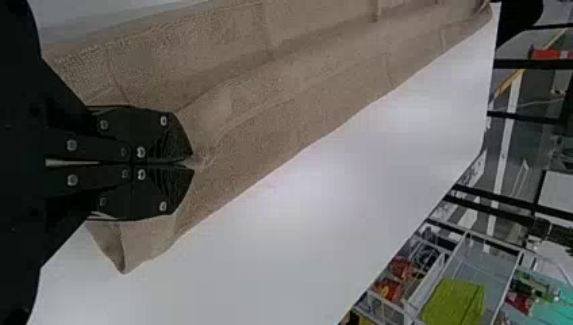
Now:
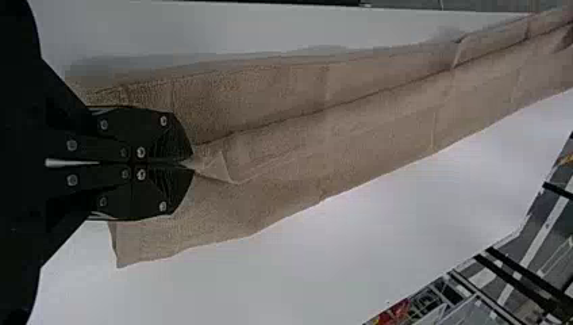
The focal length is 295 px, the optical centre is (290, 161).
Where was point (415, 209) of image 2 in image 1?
[382, 147]
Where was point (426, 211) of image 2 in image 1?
[394, 148]
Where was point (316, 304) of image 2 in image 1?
[317, 275]
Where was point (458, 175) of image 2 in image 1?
[412, 103]
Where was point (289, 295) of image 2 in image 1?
[285, 273]
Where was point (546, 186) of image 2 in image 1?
[491, 114]
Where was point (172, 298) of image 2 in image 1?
[145, 312]
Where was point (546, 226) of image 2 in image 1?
[502, 156]
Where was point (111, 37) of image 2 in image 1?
out of view
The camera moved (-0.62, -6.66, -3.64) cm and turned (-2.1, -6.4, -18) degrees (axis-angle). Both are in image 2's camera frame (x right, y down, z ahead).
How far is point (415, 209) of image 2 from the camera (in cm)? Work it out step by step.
In image 1: (382, 147)
Lens distortion: small
With the camera's turn undone = (382, 147) rotated by (2.1, 6.4, 18) degrees = (421, 171)
Shift in y = 171 − 209 = -38 px
Pixels from centre = 171 − 161 = 10 px
Depth = (focal length × move down − pixels from centre × move ahead) ÷ shift = (295 × (-6.66) − 10 × (-3.64)) ÷ (-38) = (-1964.7 − (-36.4)) ÷ (-38) = -1928.3 ÷ (-38) = 50.7 cm
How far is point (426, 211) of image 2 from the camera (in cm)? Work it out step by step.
In image 1: (394, 148)
Lens distortion: small
With the camera's turn undone = (394, 148) rotated by (2.1, 6.4, 18) degrees = (433, 176)
Shift in y = 176 − 211 = -35 px
Pixels from centre = 176 − 161 = 15 px
Depth = (focal length × move down − pixels from centre × move ahead) ÷ shift = (295 × (-6.66) − 15 × (-3.64)) ÷ (-35) = (-1964.7 − (-54.6)) ÷ (-35) = -1910.1 ÷ (-35) = 54.6 cm
